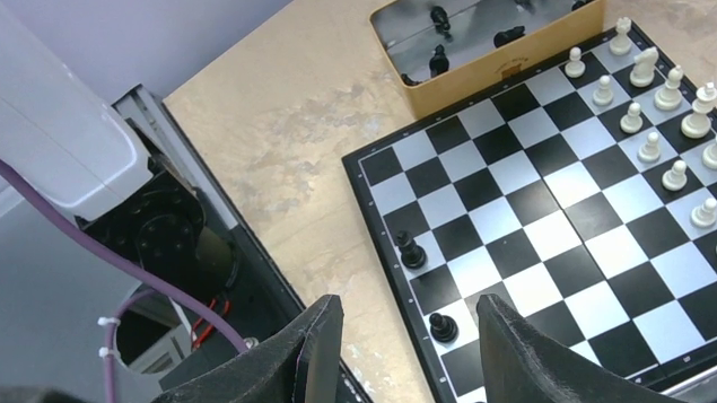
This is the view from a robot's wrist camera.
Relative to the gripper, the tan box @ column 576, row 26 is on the right.
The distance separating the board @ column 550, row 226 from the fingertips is 23.9 centimeters.
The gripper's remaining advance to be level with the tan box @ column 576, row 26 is 32.7 centimeters.
